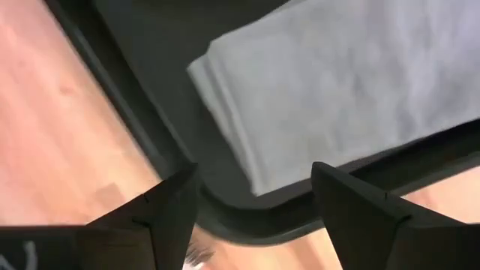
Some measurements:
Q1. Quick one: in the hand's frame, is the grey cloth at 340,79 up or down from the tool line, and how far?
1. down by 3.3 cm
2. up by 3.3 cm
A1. 2

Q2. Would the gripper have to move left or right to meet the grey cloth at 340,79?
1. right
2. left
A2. 1

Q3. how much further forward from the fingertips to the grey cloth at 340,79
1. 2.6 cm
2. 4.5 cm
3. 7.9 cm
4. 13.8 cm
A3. 3

